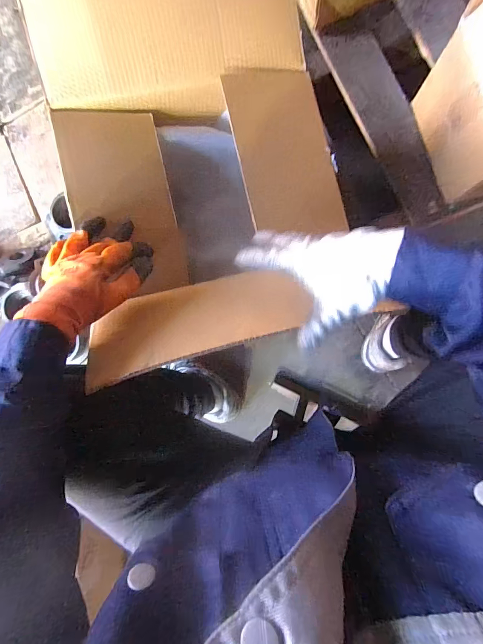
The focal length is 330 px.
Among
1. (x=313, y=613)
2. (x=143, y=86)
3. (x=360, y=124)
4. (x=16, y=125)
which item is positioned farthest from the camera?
(x=16, y=125)

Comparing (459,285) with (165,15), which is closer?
(459,285)

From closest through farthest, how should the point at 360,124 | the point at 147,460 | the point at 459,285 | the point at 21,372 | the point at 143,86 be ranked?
the point at 459,285, the point at 21,372, the point at 147,460, the point at 143,86, the point at 360,124

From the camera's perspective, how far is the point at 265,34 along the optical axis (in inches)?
18.43

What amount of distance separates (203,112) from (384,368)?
588mm

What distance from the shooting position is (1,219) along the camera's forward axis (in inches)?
29.02

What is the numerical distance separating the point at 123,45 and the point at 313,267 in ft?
1.315

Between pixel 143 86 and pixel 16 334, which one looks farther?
pixel 143 86

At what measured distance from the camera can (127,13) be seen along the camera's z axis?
41.7cm

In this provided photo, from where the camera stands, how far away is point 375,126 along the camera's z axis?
646 mm

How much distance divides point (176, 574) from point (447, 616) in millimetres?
136

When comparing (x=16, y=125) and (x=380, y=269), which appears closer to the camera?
(x=380, y=269)

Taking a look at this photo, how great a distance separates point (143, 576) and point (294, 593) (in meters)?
0.093

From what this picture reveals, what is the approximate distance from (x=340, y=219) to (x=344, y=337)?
371 mm

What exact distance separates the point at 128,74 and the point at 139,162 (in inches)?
4.32

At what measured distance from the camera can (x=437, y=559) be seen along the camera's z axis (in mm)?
172

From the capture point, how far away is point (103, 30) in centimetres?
41.7

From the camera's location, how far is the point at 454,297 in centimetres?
26.6

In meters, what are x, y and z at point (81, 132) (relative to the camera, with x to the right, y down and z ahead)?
(-0.218, -0.257, 0.439)

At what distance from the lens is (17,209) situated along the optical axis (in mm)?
743

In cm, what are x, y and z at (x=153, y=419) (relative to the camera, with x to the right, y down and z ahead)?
(-11.7, 12.8, 43.6)

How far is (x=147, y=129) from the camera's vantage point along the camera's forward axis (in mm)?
476

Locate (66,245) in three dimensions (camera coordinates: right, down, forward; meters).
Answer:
(-0.213, -0.094, 0.393)
